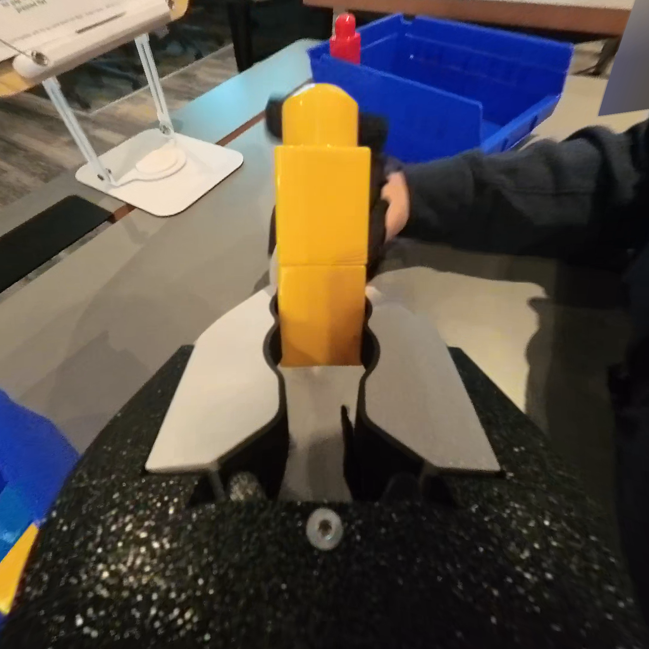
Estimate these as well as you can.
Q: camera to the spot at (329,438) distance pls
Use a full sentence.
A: The camera sees the spot at (329,438) at a depth of 0.248 metres.
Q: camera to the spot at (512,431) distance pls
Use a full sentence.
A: The camera sees the spot at (512,431) at a depth of 0.071 metres.
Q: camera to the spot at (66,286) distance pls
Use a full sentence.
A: The camera sees the spot at (66,286) at a depth of 0.346 metres.
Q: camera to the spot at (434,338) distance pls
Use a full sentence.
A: The camera sees the spot at (434,338) at a depth of 0.098 metres.
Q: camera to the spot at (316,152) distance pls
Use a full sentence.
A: The camera sees the spot at (316,152) at a depth of 0.097 metres.
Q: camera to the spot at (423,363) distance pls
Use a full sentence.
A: The camera sees the spot at (423,363) at a depth of 0.089 metres.
